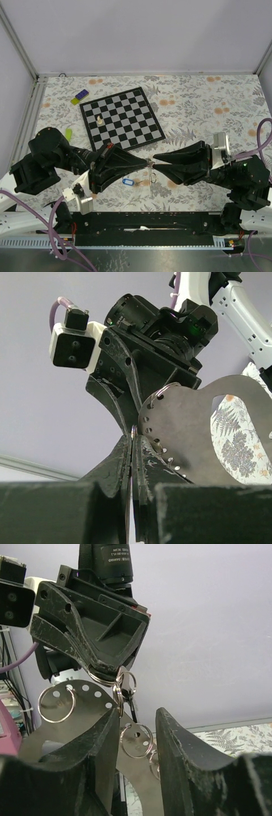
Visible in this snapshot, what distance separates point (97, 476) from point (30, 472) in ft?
3.25

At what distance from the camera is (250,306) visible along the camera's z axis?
48.1cm

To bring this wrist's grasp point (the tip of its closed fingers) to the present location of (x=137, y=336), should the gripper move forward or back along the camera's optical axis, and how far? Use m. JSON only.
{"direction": "forward", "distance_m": 0.084}

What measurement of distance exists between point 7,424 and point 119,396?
0.78m

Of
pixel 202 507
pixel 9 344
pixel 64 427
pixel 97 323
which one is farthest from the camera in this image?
pixel 64 427

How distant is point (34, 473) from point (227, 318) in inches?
34.32

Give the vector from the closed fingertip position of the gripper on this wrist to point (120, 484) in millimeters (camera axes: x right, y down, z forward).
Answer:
(-5, 3, -76)

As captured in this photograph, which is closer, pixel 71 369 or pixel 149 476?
pixel 149 476

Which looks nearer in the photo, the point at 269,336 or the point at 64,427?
the point at 269,336

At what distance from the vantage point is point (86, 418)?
2.864ft

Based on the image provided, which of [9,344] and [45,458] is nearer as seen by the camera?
[9,344]

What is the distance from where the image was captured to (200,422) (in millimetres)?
170

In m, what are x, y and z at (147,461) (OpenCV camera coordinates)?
(0.005, 0.021, 0.098)

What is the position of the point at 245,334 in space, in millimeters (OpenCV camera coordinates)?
(218, -146, 481)

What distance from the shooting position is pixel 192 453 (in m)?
0.16

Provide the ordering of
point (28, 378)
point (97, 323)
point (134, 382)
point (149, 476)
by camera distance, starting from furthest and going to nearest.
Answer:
point (28, 378) → point (97, 323) → point (134, 382) → point (149, 476)

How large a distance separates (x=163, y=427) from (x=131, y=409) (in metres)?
0.06

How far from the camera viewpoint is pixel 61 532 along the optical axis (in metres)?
0.03

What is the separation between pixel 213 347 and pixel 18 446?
78.0cm

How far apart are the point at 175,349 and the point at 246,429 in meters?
0.51

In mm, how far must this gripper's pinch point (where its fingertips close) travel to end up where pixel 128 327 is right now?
129

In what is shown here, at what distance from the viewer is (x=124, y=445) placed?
119mm

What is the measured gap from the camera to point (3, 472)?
91.9 cm

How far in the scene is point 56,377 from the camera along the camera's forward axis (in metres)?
0.79

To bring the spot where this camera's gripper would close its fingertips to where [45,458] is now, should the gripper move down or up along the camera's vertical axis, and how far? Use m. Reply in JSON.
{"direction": "down", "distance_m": 0.180}

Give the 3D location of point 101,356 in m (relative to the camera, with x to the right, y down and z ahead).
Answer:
(-0.035, -0.053, 0.251)

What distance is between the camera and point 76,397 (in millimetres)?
830
